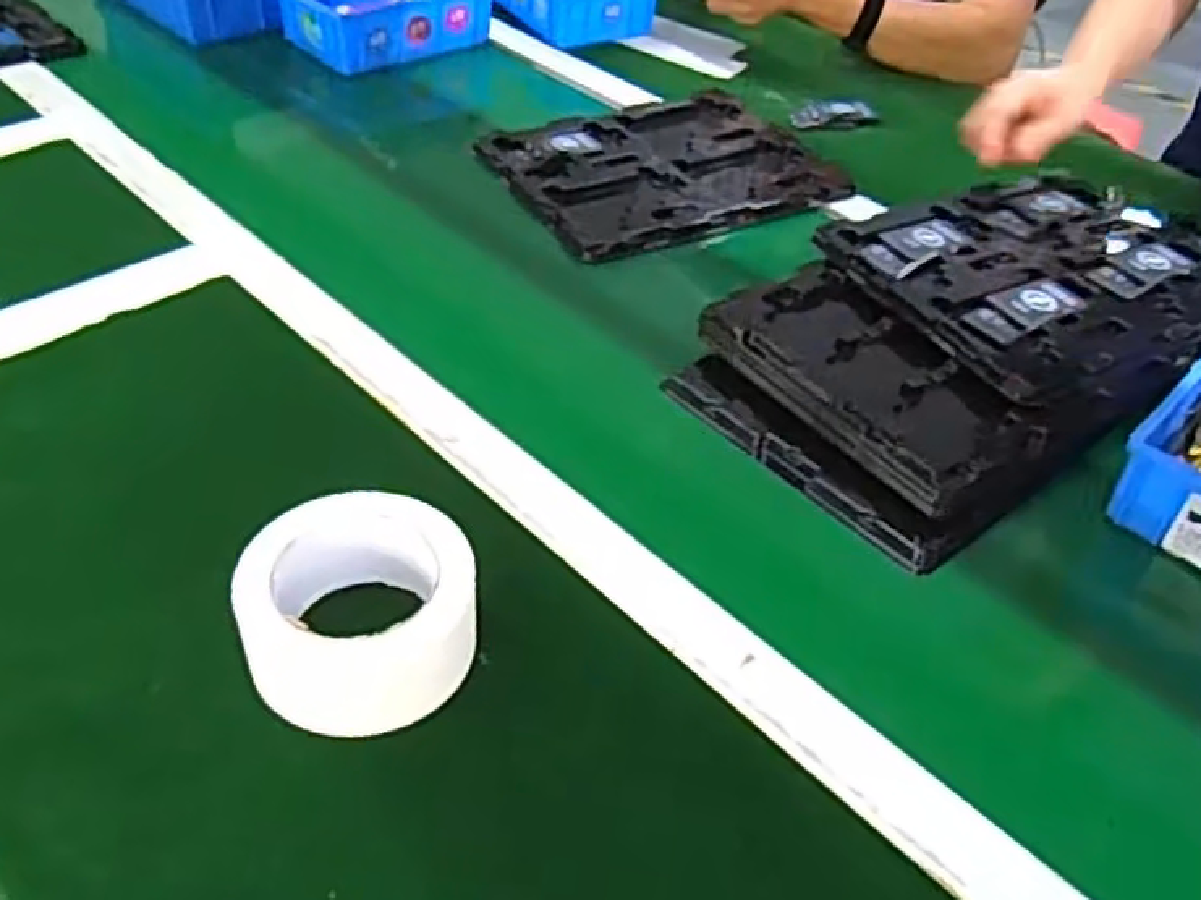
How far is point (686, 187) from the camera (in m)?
0.926
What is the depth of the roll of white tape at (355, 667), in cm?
51.5
